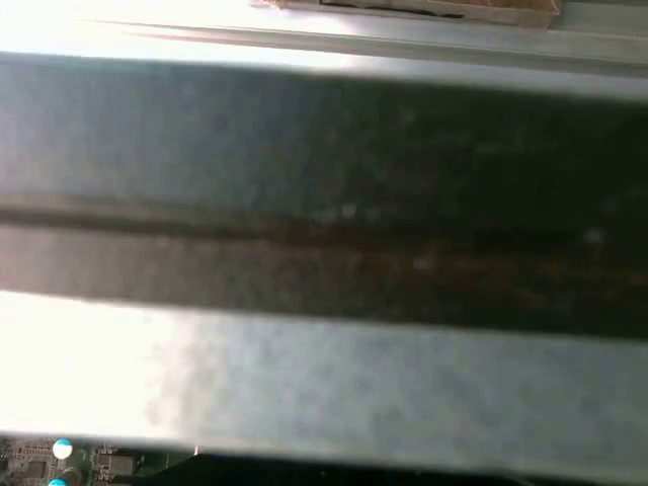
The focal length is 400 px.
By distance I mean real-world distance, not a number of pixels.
The distance from the point at (42, 444) to the point at (381, 48) is 0.237 m.
The distance from the point at (160, 28) to the point at (374, 45) is 0.111 m.
The distance from the point at (580, 27) to the point at (170, 16) is 0.214 m.
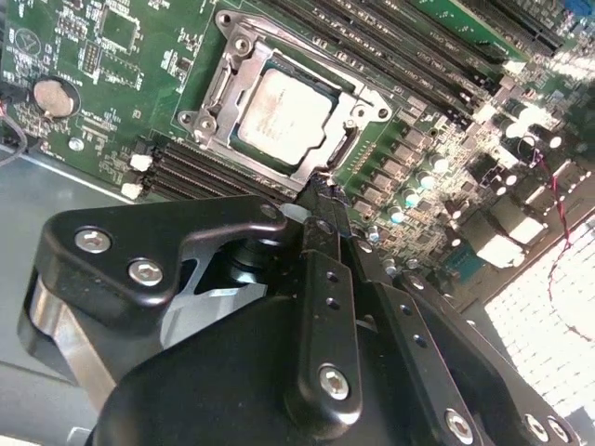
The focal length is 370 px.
The distance from the point at (588, 141) to the point at (286, 145) is 0.170 m.
The distance from the point at (515, 60) to the point at (522, 422) is 0.155 m.
The distance from the point at (223, 394) to the point at (142, 304) is 0.021 m.
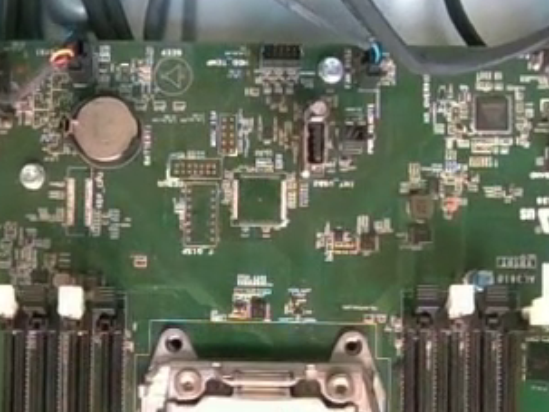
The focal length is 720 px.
The distance from the point at (100, 95) to the point at (241, 334) is 0.087 m.
The distance from the point at (544, 382) to the point at (174, 389) is 0.108 m.
The distance from the point at (506, 17) to the point at (461, 235) is 0.080 m.
